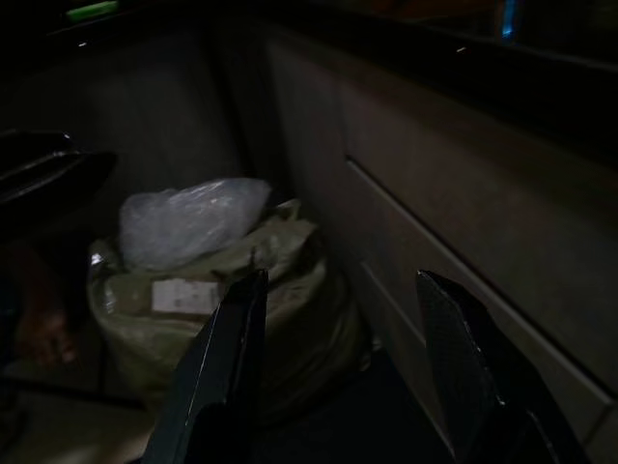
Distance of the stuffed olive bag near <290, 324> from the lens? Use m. 0.784 metres
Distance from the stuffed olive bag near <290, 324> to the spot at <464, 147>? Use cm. 54.2 centimetres
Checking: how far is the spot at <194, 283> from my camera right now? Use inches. 29.7 inches
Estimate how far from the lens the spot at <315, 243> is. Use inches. 35.2 inches
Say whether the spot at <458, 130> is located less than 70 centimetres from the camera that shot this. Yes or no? yes
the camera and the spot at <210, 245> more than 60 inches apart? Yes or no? no
